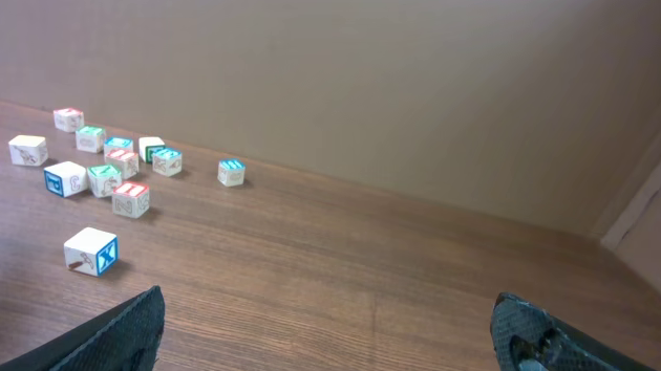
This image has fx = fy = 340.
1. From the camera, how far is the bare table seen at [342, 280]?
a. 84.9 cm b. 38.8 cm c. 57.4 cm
b
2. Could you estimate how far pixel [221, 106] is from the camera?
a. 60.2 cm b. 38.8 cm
a
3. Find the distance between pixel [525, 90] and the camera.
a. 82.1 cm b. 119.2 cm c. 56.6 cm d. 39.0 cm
c
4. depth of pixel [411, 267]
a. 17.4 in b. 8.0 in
a
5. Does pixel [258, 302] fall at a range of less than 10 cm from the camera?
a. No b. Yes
a
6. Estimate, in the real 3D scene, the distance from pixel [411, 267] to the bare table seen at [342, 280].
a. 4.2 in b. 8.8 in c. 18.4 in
a
